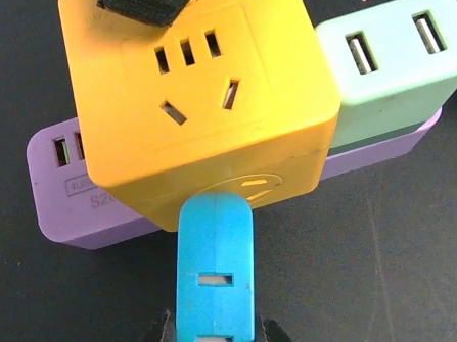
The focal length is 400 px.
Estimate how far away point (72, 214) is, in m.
0.153
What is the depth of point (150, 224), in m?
0.164
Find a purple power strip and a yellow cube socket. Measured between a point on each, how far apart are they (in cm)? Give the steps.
Purple power strip: pixel (77, 211), depth ≈ 15.3 cm
Yellow cube socket: pixel (220, 101), depth ≈ 8.8 cm
Difference in the image plane ≈ 5.9 cm
Depth difference = 15.3 - 8.8 = 6.5 cm
Straight-line distance = √(difference in the image plane² + depth difference²) = √(5.9² + 6.5²) = 8.8 cm
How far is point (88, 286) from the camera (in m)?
0.178
